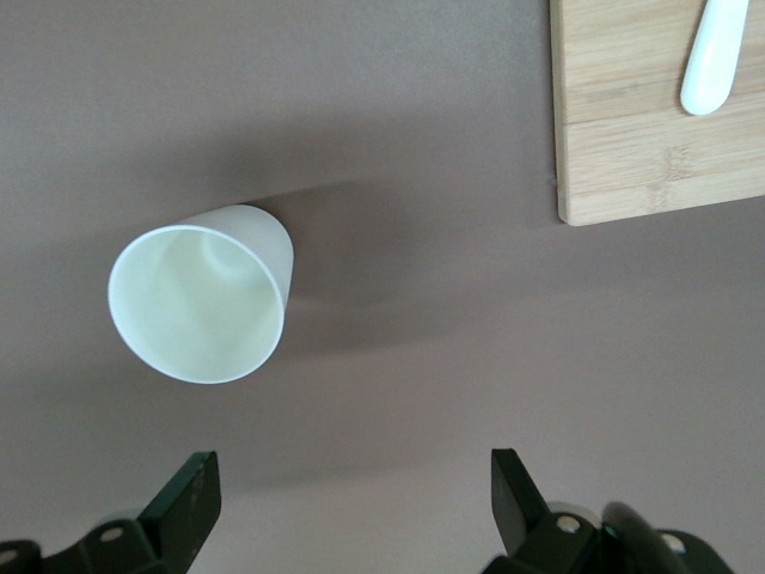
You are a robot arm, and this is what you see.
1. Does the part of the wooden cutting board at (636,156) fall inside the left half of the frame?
no
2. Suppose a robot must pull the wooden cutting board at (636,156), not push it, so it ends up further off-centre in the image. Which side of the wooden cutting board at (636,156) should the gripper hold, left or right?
right
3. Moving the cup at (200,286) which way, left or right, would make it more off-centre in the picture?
left
